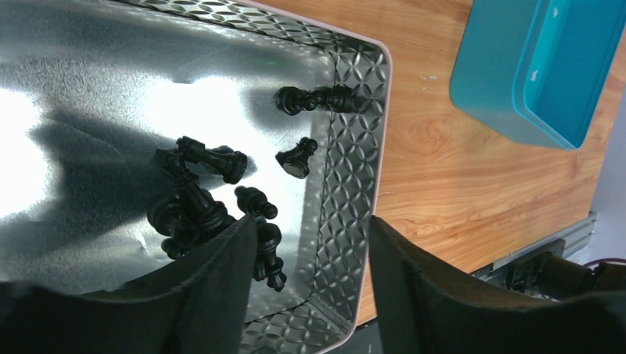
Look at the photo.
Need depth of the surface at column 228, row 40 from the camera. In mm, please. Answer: The surface at column 228, row 40 sits about 165 millimetres away.
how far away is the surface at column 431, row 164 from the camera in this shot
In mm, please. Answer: It's 297 millimetres away.
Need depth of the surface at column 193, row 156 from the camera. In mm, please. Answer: The depth is 161 millimetres.
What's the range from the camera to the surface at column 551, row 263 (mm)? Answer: I'd say 494 millimetres.
